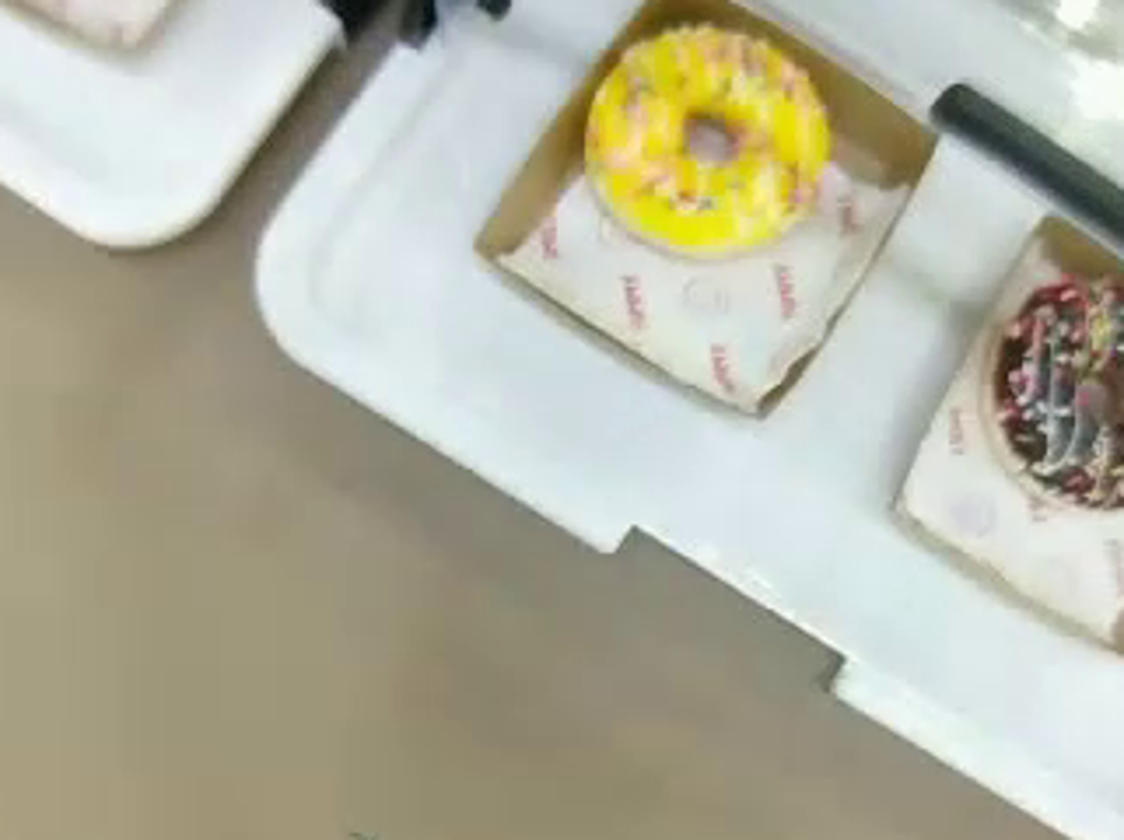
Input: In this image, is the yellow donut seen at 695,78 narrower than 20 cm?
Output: Yep.
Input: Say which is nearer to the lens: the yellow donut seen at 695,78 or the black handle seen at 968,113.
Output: The black handle.
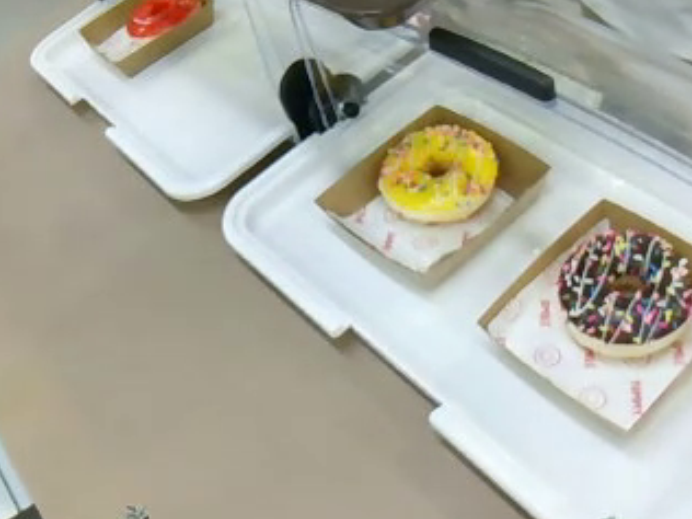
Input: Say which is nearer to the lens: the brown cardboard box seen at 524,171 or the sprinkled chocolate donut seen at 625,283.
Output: The sprinkled chocolate donut.
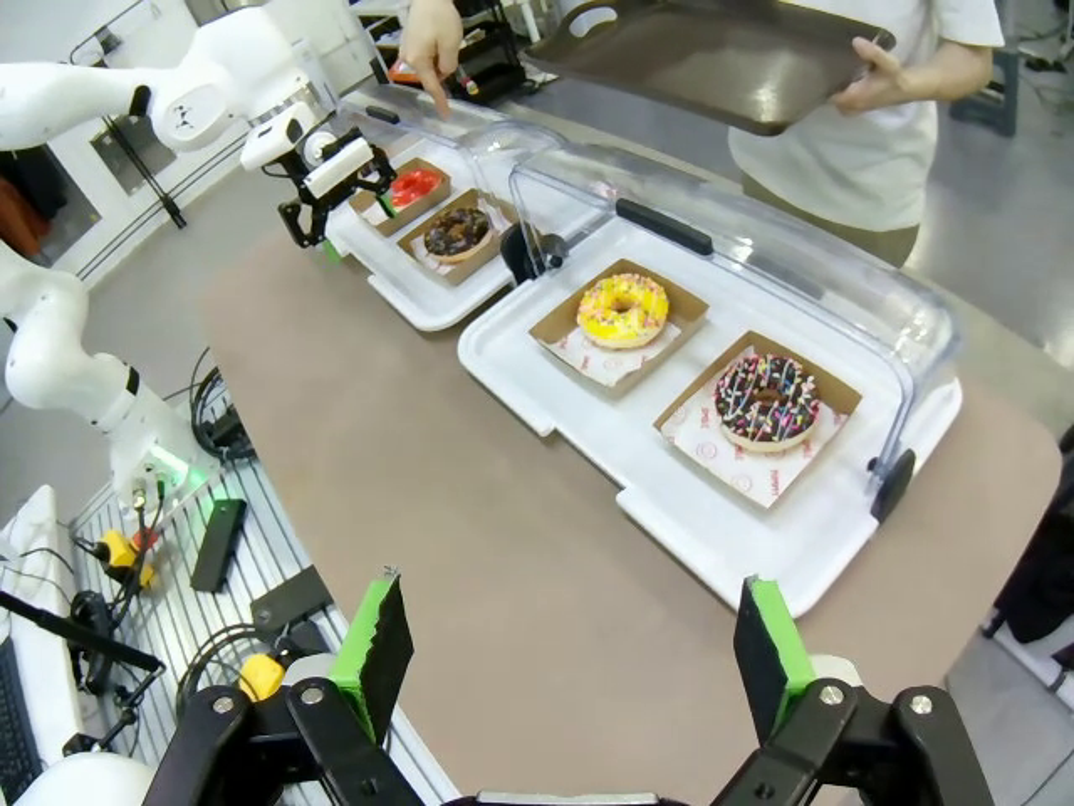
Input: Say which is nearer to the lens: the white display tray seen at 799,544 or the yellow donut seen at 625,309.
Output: The white display tray.
